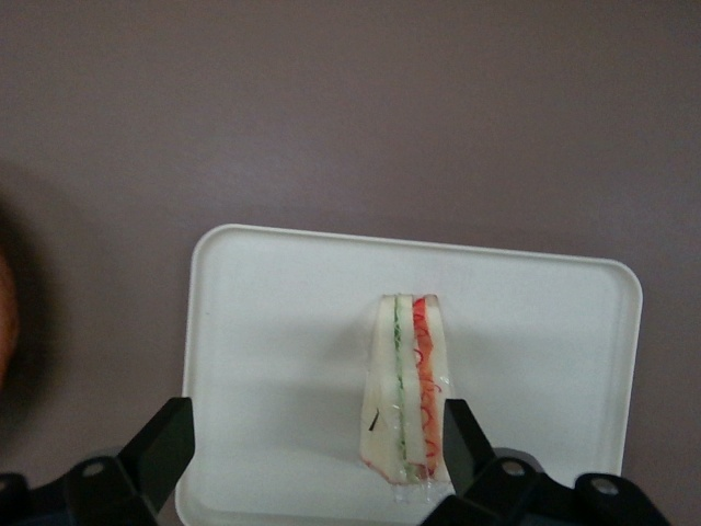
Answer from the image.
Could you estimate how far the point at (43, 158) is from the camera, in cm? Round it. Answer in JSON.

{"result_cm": 35}

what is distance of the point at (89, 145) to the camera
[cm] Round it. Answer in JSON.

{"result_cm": 35}

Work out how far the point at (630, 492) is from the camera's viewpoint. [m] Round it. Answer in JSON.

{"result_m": 0.09}

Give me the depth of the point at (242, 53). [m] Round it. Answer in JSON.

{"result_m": 0.35}

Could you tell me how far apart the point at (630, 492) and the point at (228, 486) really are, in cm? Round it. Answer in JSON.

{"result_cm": 35}

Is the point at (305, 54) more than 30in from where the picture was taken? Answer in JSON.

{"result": false}

